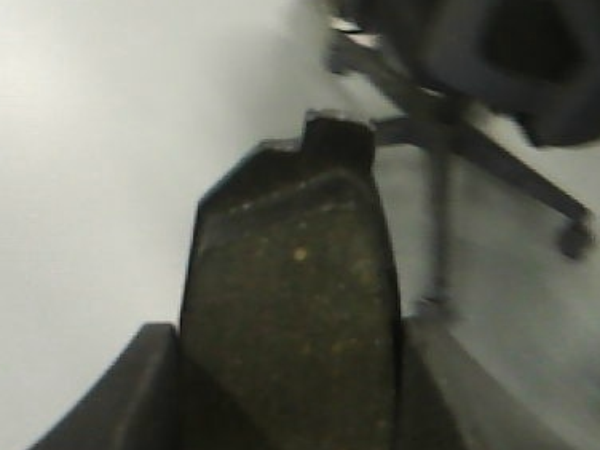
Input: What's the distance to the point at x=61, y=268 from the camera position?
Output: 1.2 m
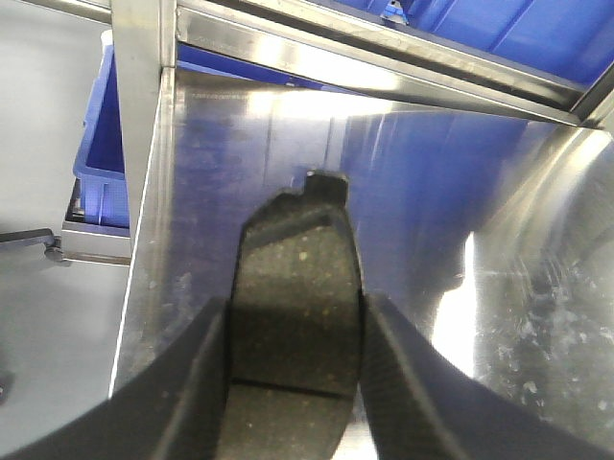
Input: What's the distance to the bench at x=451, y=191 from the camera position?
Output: 0.5 m
